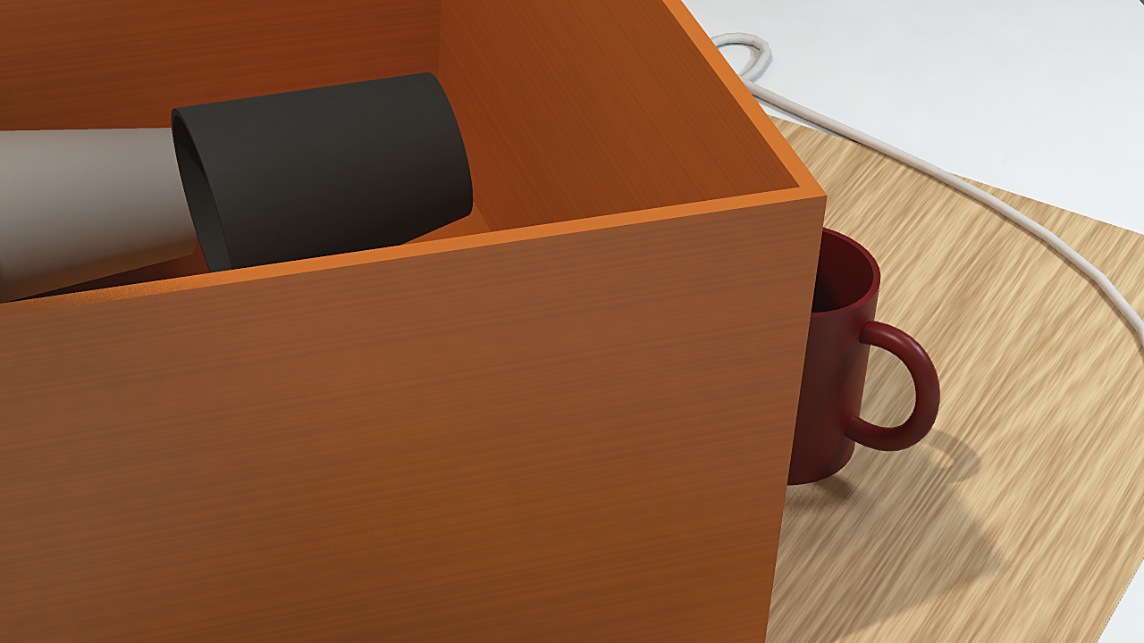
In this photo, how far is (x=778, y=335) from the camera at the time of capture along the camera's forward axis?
102.0cm

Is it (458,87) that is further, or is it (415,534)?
(458,87)

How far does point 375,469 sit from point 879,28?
619mm

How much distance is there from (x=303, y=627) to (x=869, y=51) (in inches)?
23.61

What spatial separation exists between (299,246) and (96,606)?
20.2 centimetres

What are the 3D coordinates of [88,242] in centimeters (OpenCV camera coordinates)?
(-20.6, -3.4, 124.3)

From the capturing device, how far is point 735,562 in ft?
3.541

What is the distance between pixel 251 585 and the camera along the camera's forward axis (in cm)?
100.4

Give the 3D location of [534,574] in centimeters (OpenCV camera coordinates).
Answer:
(-1.3, 9.1, 104.8)

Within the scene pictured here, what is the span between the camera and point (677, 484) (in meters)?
1.046

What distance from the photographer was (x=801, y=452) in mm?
1204

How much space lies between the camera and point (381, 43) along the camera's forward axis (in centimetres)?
136.9

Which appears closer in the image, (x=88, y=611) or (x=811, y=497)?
(x=88, y=611)

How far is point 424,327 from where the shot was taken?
3.163ft

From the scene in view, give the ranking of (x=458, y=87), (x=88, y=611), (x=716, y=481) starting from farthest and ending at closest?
(x=458, y=87) > (x=716, y=481) > (x=88, y=611)

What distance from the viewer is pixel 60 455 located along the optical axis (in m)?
0.943

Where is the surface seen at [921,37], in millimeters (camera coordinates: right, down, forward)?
(183, -149, 1526)

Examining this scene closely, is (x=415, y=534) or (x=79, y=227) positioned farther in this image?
(x=79, y=227)

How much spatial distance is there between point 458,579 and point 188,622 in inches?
3.86

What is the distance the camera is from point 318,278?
3.075 ft

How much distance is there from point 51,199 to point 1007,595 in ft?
1.413

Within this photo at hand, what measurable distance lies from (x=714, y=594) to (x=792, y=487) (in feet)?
0.450

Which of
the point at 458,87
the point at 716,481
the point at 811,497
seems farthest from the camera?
the point at 458,87
